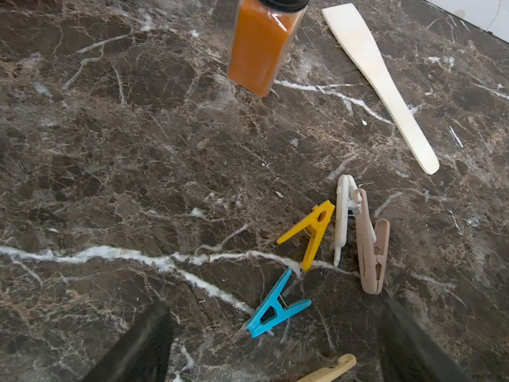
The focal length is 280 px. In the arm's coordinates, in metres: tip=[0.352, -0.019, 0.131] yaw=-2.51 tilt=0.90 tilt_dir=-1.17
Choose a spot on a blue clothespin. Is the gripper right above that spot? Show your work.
Blue clothespin: at (256, 326)
Going straight down, the gripper lands at: (228, 300)
Error right in the image ≈ 0.020 m
Error up in the image ≈ -0.016 m
Image right, in the arm's axes = (cos(yaw), sin(yaw)) = (cos(-2.51), sin(-2.51)) = (-0.807, -0.590)
Image up, in the arm's axes = (-sin(yaw), cos(yaw)) = (0.590, -0.807)
Move = error right * image right + error up * image up = 0.020 * (-0.807, -0.590) + (-0.016) * (0.590, -0.807) = (-0.026, 0.001) m
New position = tip + move = (0.352, -0.019) + (-0.026, 0.001) = (0.326, -0.018) m
Distance to move = sqrt((-0.026)^2 + 0.001^2) = 0.026 m
Lined up (within 0.02 m)? 0.026 >= 0.02, so no
